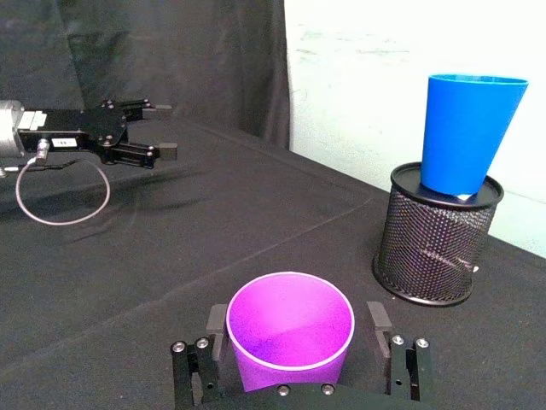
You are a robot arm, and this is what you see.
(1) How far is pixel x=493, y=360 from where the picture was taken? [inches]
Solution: 9.2 inches
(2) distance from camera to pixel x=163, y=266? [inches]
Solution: 12.9 inches
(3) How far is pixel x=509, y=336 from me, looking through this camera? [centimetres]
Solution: 25.2 centimetres
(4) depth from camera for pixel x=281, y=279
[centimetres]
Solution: 16.7 centimetres
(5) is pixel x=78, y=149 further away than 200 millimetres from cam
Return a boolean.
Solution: true
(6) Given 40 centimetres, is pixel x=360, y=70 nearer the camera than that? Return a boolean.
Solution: false
